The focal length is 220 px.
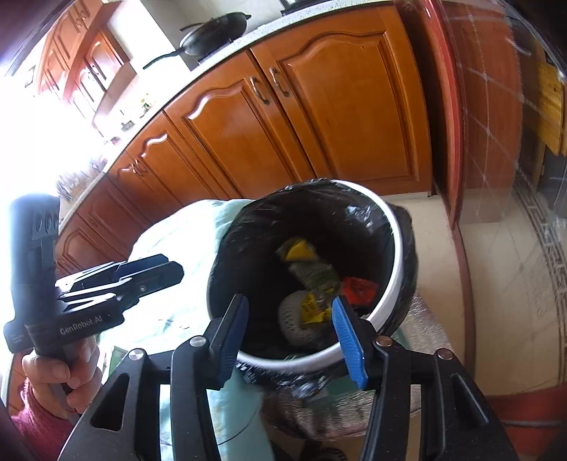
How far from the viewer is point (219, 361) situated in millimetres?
69

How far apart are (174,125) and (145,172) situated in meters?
0.453

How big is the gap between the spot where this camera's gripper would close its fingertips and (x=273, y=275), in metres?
0.168

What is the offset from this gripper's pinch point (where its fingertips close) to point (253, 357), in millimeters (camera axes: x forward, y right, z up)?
(20, -28, -51)

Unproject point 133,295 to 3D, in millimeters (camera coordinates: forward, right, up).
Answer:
(129, -115, -39)

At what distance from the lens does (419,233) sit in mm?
694

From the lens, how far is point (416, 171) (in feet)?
2.180

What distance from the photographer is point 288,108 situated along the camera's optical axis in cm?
61.1

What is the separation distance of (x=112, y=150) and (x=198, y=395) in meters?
1.955

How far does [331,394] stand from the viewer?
322 millimetres

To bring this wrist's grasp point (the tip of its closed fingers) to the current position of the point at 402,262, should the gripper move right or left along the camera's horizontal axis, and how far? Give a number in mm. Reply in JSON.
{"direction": "right", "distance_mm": 81}

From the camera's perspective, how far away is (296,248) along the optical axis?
0.284 metres

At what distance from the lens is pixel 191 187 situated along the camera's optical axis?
1.042 m

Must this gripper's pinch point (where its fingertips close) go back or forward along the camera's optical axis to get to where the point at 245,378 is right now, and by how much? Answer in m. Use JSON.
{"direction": "forward", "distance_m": 0.052}

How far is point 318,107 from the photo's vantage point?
1.929ft

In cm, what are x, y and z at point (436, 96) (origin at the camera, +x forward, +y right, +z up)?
(45.1, 46.9, 46.5)

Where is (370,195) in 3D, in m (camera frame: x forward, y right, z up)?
(0.193, 0.078, 0.046)

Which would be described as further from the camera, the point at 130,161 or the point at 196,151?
the point at 130,161

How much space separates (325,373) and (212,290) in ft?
0.473

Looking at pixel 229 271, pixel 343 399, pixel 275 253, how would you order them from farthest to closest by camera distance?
pixel 343 399
pixel 275 253
pixel 229 271

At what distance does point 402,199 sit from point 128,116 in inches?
83.65

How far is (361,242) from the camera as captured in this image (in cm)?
25.0

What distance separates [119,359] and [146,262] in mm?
229

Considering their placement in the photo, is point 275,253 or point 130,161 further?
point 130,161

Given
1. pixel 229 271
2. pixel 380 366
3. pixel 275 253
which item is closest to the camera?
pixel 380 366

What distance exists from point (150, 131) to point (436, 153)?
121.5cm

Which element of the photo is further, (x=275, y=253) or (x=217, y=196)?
(x=217, y=196)
